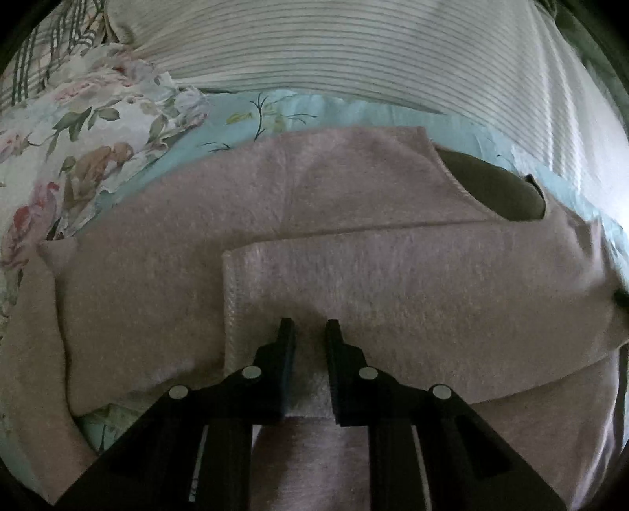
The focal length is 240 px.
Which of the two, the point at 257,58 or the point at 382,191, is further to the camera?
the point at 257,58

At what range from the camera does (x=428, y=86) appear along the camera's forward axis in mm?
213

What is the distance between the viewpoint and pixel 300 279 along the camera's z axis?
127 mm

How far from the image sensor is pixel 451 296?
0.123 metres

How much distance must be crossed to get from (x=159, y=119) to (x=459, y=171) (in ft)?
1.102

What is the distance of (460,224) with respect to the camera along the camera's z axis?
15.0 centimetres

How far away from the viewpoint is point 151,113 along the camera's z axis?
0.206 meters

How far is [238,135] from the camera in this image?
0.203m

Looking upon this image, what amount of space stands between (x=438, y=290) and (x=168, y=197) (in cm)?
19.8

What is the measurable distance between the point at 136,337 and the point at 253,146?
16.9cm

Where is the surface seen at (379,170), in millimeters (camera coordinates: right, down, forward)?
(54, -73, 174)

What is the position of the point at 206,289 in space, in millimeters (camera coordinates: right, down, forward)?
(-58, 14, 128)

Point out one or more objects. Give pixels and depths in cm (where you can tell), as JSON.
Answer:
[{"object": "light blue floral sheet", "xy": [299, 110], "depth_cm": 22.4}, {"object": "white ribbed blanket", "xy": [354, 43]}, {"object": "fuzzy pink sweater", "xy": [354, 220], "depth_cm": 14.8}]

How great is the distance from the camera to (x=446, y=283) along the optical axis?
0.127 metres

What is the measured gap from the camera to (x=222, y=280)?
0.423 feet

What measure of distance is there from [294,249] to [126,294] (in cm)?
11.6

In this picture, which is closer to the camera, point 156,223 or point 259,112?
point 156,223

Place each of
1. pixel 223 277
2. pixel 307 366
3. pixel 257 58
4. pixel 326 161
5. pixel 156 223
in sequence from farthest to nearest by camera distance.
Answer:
pixel 257 58 > pixel 326 161 > pixel 156 223 > pixel 223 277 > pixel 307 366
